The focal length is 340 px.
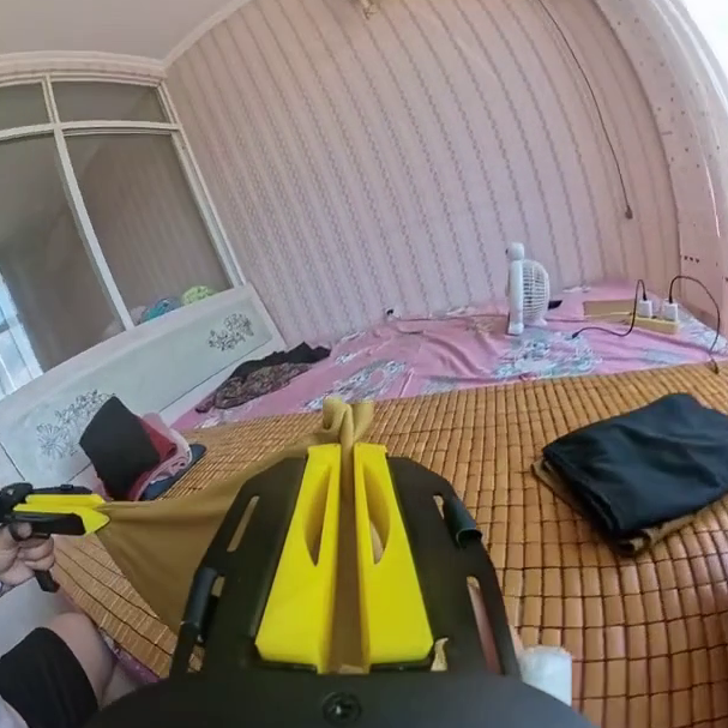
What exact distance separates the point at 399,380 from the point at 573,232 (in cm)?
127.2

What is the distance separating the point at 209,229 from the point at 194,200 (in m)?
0.243

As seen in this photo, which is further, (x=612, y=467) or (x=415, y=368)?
(x=415, y=368)

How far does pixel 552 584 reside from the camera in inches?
11.13

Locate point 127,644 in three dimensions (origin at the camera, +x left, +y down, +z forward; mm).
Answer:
(384, 423, 321)

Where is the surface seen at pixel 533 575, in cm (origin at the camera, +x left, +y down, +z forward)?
(-20.0, 22.7, 30.3)

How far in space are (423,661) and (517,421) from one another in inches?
25.49

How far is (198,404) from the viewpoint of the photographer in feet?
4.994

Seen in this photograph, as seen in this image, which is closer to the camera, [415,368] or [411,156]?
[415,368]

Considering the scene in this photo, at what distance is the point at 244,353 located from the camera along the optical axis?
191.7cm

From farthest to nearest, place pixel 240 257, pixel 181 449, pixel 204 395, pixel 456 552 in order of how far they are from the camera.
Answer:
1. pixel 240 257
2. pixel 204 395
3. pixel 181 449
4. pixel 456 552

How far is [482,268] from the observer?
5.618 ft

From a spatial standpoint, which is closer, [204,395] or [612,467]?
[612,467]

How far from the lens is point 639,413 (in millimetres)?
446

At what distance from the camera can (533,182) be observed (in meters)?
1.460

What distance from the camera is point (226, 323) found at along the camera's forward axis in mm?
1875

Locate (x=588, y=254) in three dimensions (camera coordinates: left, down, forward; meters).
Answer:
(-1.116, -0.604, 1.483)

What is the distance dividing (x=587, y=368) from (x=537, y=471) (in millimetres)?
428

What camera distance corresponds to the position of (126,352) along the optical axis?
4.278 feet

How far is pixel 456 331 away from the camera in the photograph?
1.336 m

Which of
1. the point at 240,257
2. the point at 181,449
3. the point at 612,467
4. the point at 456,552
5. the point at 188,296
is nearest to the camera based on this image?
the point at 456,552

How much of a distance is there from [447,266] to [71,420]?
1888 mm

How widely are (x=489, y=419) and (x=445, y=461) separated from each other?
15.4cm
